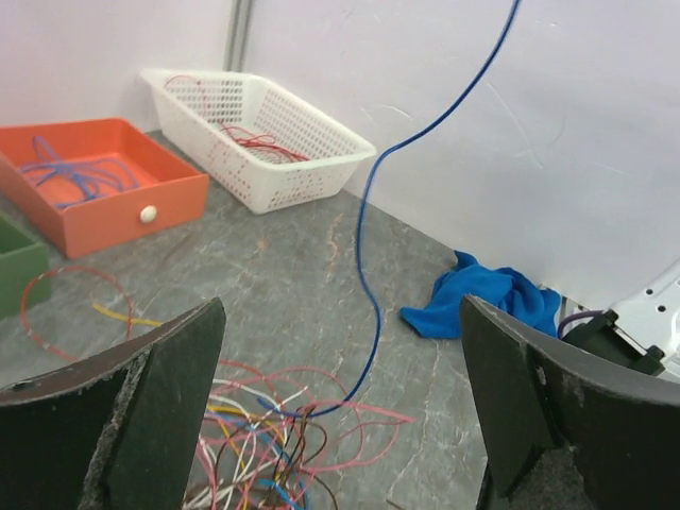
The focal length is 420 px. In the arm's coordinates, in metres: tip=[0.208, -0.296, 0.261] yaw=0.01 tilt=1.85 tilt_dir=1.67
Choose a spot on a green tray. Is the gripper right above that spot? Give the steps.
Green tray: pixel (22, 252)
Spot straight below the gripper: below the picture
Offset right in the picture ≈ -0.240 m
Offset up in the picture ≈ 0.183 m
Picture right, in the arm's axes = (cos(yaw), sin(yaw)) = (cos(0.01), sin(0.01)) = (1.000, 0.010)
Picture up, in the arm's axes = (-sin(yaw), cos(yaw)) = (-0.010, 1.000)
Move = offset right × picture right + offset up × picture up = -0.240 × (1.000, 0.010) + 0.183 × (-0.010, 1.000) = (-0.242, 0.181) m
Target = tip + move = (0.208, -0.296) + (-0.242, 0.181) = (-0.034, -0.115) m
Distance to move = √((-0.242)² + 0.181²) = 0.302 m
Lined up (within 0.02 m)? 0.302 ≥ 0.02, so no
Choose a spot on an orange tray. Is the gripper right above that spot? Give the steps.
Orange tray: pixel (92, 225)
Spot straight below the gripper: below the picture
Offset right in the picture ≈ -0.230 m
Offset up in the picture ≈ 0.278 m
Picture right, in the arm's axes = (cos(yaw), sin(yaw)) = (cos(0.01), sin(0.01)) = (1.000, 0.010)
Picture up, in the arm's axes = (-sin(yaw), cos(yaw)) = (-0.010, 1.000)
Move = offset right × picture right + offset up × picture up = -0.230 × (1.000, 0.010) + 0.278 × (-0.010, 1.000) = (-0.233, 0.276) m
Target = tip + move = (0.208, -0.296) + (-0.233, 0.276) = (-0.025, -0.020) m
Distance to move = √((-0.233)² + 0.276²) = 0.361 m
Lined up (within 0.02 m)? 0.361 ≥ 0.02, so no
